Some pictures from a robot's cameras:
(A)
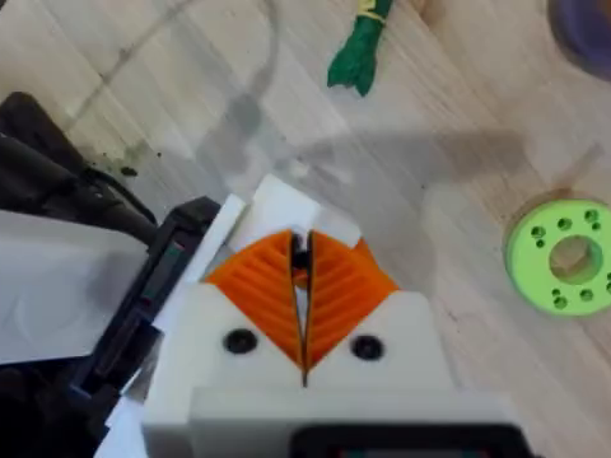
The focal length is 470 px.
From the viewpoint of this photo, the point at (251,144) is fifteen inches away.
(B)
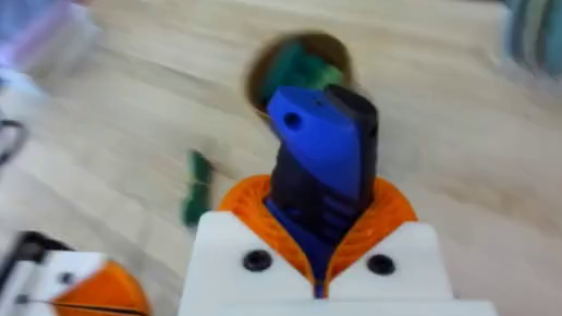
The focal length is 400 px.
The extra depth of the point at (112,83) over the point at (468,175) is twelve inches.
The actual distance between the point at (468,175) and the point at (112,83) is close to twenty-four inches.
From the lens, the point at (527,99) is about eighteen inches away.
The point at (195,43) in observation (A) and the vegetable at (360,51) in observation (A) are five inches apart.
